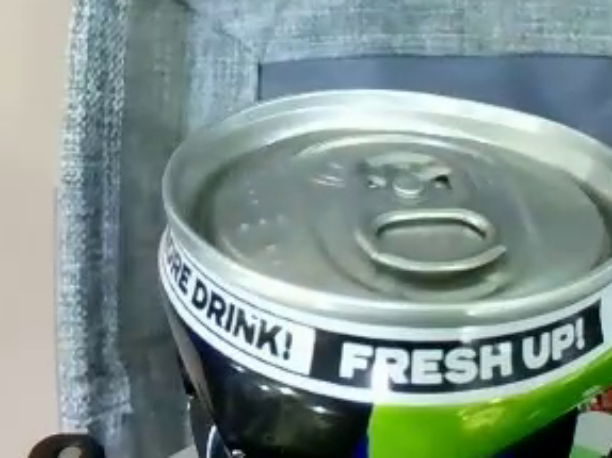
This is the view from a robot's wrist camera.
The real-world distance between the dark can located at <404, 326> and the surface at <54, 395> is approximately 0.252 m.
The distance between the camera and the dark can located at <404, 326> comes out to 0.082 m.
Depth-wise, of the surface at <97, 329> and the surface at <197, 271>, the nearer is the surface at <197, 271>.
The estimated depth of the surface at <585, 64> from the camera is 0.240 m.
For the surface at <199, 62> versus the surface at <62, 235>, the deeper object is the surface at <199, 62>.
